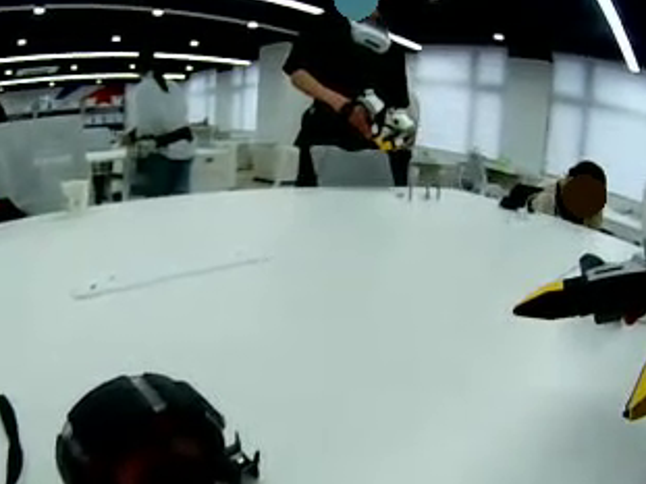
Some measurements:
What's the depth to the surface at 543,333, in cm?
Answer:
I'd estimate 52.4 centimeters.
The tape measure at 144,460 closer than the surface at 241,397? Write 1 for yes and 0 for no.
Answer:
1
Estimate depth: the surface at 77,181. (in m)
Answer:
Somewhere near 0.923 meters.
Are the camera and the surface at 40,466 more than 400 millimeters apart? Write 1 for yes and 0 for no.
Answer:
0
